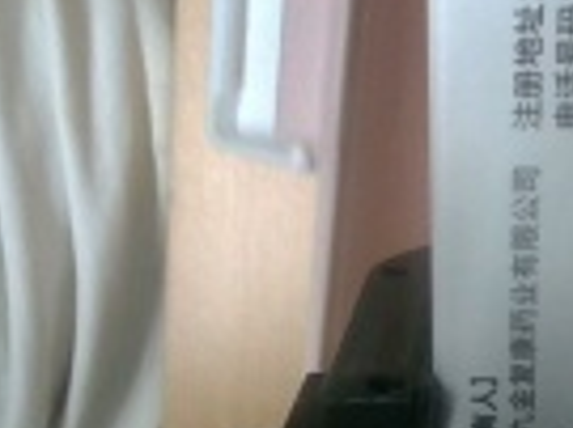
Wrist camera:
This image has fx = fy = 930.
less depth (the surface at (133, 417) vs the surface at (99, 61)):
surface at (99, 61)
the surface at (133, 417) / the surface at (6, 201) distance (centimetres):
10.3
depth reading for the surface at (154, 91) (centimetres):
30.7
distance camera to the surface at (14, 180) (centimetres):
29.8
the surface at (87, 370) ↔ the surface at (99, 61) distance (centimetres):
10.6
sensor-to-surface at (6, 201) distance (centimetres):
29.9
